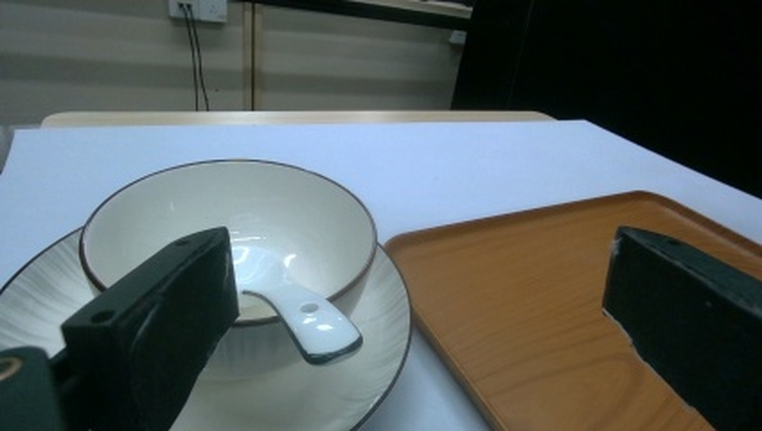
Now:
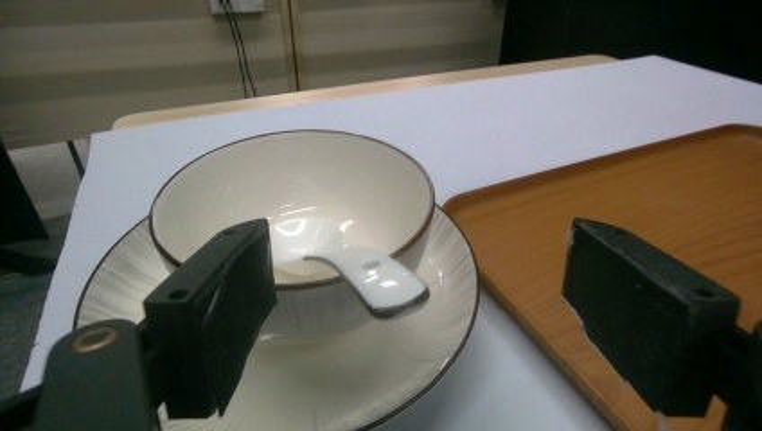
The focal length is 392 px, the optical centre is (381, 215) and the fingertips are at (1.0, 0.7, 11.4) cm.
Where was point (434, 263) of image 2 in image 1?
[371, 301]
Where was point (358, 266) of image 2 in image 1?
[296, 308]
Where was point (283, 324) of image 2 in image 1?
[214, 360]
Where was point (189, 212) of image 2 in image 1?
[125, 232]
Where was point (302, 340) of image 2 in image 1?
[232, 376]
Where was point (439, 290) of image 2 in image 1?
[373, 329]
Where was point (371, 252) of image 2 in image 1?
[310, 293]
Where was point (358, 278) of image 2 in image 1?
[295, 320]
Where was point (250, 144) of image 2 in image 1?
[200, 168]
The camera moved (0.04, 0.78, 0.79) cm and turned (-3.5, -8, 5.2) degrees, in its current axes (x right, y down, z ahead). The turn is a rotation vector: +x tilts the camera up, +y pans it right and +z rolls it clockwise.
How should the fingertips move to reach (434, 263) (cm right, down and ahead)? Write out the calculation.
In image 1: (371, 301)
Lens distortion: small
Corrected for the turn = (371, 301) rotated by (3.5, 8, -5.2) degrees = (432, 275)
Disparity in y = 275 - 263 = 12 px
Pixels from centre = 275 - 215 = 60 px
Depth = (focal length × move down - pixels from centre × move ahead) / disparity = (392 × 0.78 - 60 × 0.79) / 12 = (305.76 - 47.4) / 12 = 258.36 / 12 = 21.5 cm
Right of the camera = (x - centre x) × depth / focal length = (434 - 381) × 21.5 / 392 = 2.9 cm
Down from the camera = (y - centre y) × depth / focal length = (263 - 215) × 21.5 / 392 = 2.6 cm
From the fingertips = (right, down, depth) - fingertips = (2.9, 2.6, 21.5) - (1.0, 0.7, 11.4) = (1.9, 1.9, 10.1) cm
Would closing now pinch that exact spot? no
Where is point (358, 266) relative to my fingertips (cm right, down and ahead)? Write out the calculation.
In image 1: (296, 308)
Lens distortion: small
Corrected for the turn = (296, 308) rotated by (3.5, 8, -5.2) degrees = (360, 286)
Disparity in y = 286 - 266 = 20 px
Pixels from centre = 286 - 215 = 71 px
Depth = (focal length × move down - pixels from centre × move ahead) / disparity = (392 × 0.78 - 71 × 0.79) / 20 = (305.76 - 56.09) / 20 = 249.67 / 20 = 12.5 cm
Right of the camera = (x - centre x) × depth / focal length = (358 - 381) × 12.5 / 392 = -0.7 cm
Down from the camera = (y - centre y) × depth / focal length = (266 - 215) × 12.5 / 392 = 1.6 cm
From the fingertips = (right, down, depth) - fingertips = (-0.7, 1.6, 12.5) - (1.0, 0.7, 11.4) = (-1.7, 0.9, 1.1) cm
Would closing now pinch that exact spot? maybe
